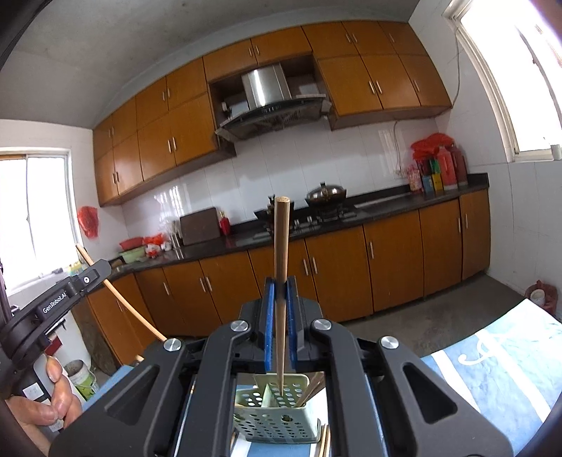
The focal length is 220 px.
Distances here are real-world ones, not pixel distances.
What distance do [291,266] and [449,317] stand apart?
1.19m

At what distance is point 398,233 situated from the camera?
127.7cm

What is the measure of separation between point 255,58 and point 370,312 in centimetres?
218.6

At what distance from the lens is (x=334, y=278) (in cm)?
138.3

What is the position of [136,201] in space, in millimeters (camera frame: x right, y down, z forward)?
(-1728, -326, 2167)

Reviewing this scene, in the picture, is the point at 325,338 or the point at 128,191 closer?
the point at 325,338

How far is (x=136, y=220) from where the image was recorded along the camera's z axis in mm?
2201

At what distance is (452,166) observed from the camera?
1.28 metres

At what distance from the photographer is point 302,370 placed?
6.3 cm

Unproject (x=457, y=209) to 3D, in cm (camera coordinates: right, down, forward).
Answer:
(127.2, -13.8, 117.4)

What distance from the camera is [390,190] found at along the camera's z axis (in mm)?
1760

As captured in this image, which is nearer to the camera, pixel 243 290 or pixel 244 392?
pixel 244 392

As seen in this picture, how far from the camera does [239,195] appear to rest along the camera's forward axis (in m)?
1.97

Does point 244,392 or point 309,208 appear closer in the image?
point 244,392

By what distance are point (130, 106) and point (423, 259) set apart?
296.5 centimetres

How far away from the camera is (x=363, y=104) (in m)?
1.35

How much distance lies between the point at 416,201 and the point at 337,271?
754 mm

